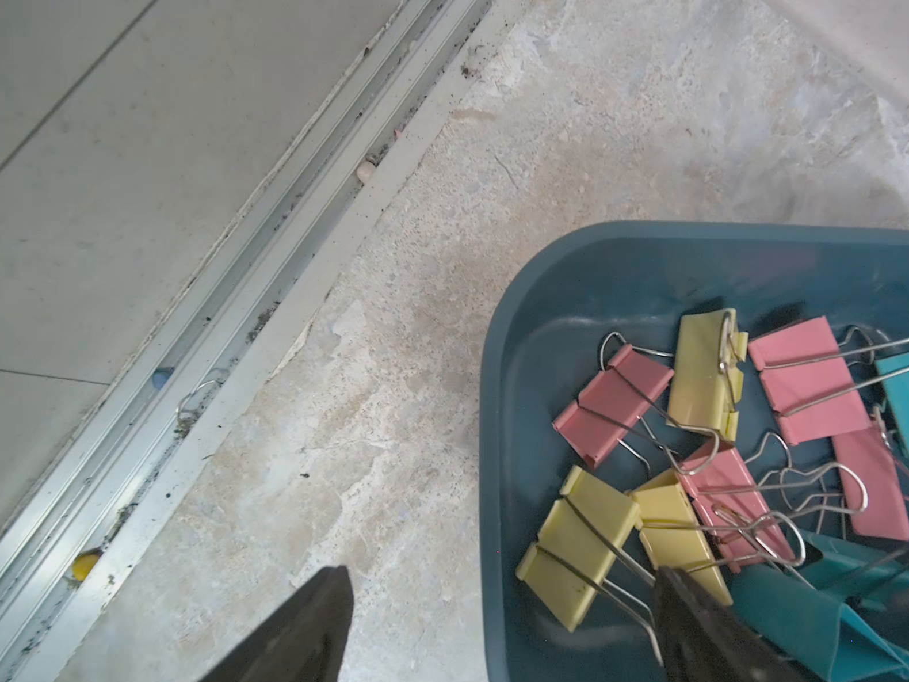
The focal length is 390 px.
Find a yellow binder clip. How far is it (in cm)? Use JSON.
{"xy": [706, 389], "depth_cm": 16.9}
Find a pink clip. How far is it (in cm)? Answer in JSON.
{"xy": [606, 396], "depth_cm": 17.3}
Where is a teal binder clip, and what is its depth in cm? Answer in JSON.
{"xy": [802, 620], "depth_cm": 13.9}
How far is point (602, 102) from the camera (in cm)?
19.0
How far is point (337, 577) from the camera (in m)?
0.094
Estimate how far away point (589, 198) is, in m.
0.184
